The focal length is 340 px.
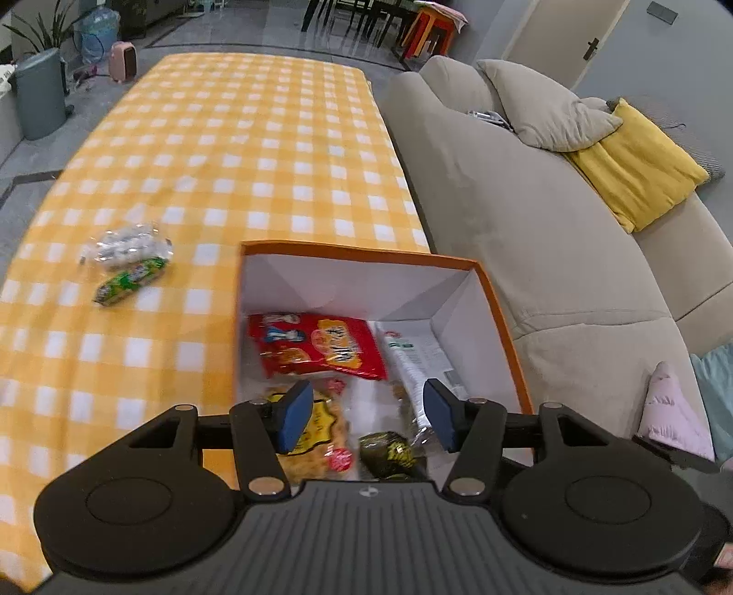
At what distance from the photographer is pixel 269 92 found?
61.2 cm

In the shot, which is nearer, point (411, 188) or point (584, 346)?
point (584, 346)

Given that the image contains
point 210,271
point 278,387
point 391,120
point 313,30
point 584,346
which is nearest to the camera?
point 278,387

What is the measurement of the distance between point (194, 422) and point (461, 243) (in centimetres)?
65.6

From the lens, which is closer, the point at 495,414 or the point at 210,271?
the point at 495,414

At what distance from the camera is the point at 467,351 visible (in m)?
0.320

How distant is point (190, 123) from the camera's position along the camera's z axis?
1.592 ft

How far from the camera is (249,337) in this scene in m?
0.292

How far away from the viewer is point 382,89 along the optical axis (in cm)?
187.5

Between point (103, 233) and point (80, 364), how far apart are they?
17.6cm

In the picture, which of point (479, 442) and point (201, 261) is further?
point (201, 261)

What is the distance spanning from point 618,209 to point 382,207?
81.0 cm

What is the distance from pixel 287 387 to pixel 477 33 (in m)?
2.815

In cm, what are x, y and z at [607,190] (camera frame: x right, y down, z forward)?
(73.1, -35.3, 81.7)

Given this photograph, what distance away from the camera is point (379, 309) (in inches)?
13.94

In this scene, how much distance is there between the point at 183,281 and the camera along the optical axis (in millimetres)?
332

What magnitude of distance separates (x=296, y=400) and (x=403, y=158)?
3.053ft

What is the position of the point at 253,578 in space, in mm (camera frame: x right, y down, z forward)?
(-17, 40, 36)

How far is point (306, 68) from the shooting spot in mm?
743

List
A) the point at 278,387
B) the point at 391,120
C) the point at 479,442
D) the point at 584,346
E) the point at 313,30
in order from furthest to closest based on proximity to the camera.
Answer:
the point at 313,30 > the point at 391,120 > the point at 584,346 > the point at 278,387 > the point at 479,442

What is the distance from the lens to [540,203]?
0.676m

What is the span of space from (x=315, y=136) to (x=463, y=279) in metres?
0.402

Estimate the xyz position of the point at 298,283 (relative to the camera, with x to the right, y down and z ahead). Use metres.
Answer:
(-0.061, -0.020, 0.293)
